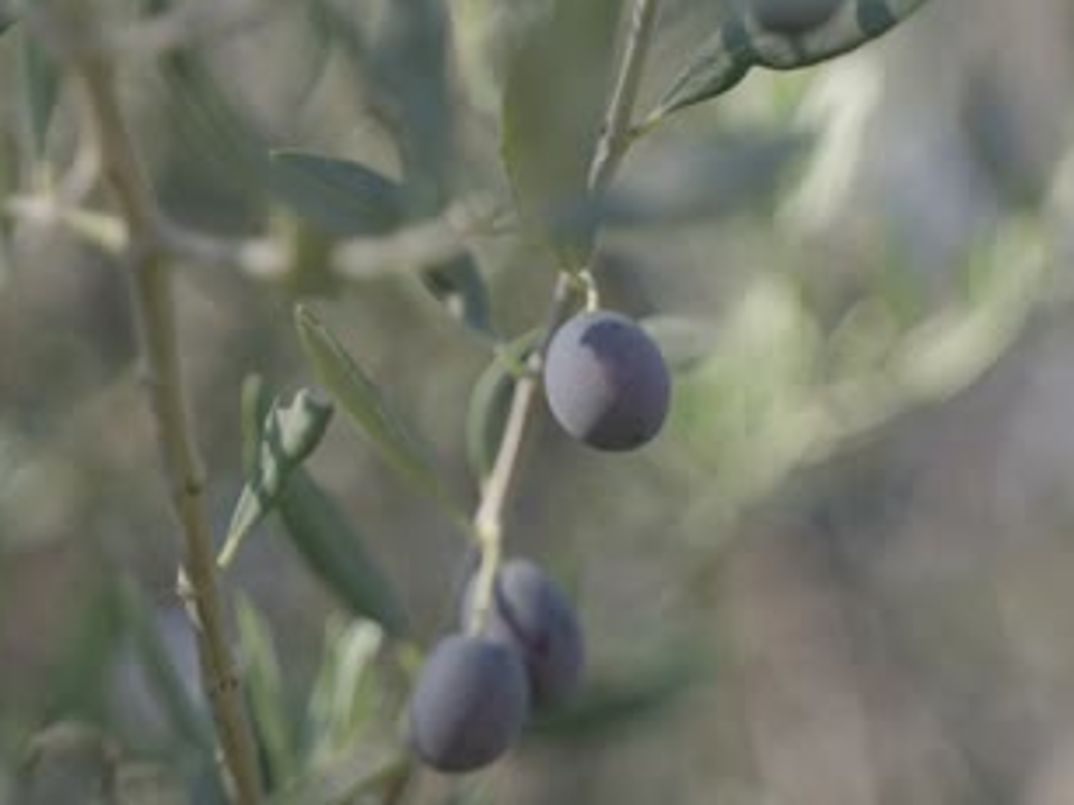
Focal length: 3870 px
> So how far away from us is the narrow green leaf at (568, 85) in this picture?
approximately 44.6cm
